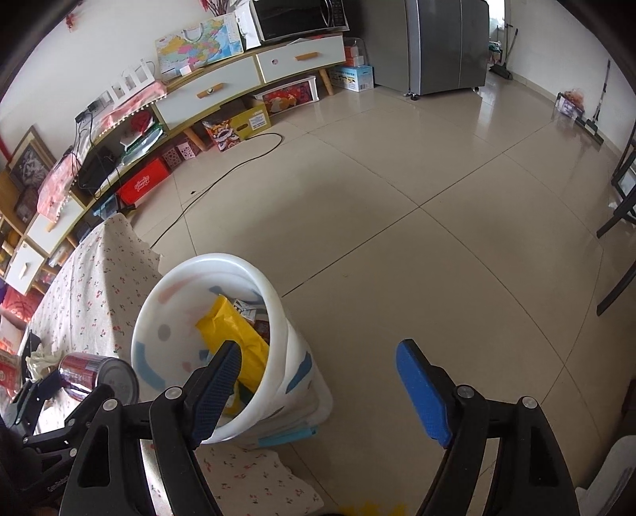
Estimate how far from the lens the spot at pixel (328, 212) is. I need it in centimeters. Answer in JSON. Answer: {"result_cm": 65.8}
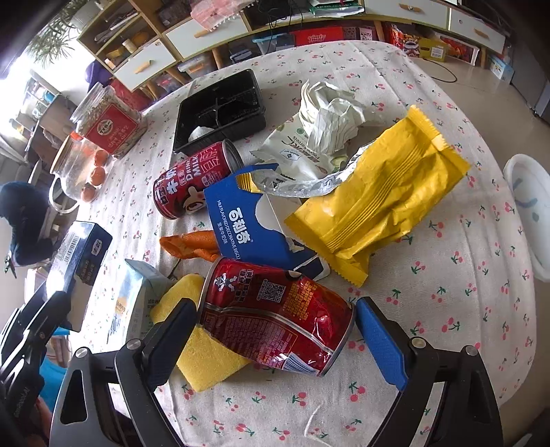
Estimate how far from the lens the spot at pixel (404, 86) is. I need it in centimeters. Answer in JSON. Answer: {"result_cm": 18.1}
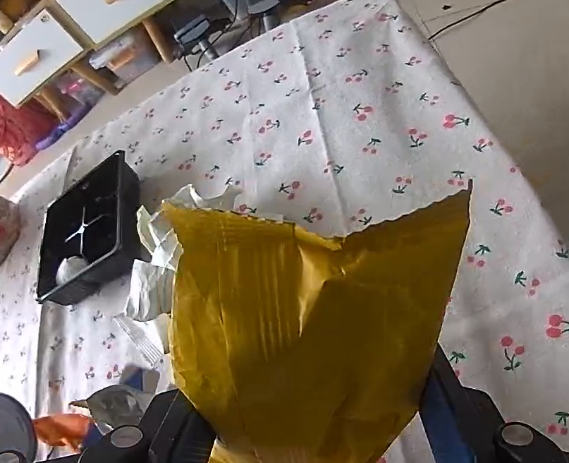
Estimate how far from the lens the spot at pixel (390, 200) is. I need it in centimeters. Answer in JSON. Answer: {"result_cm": 25.4}
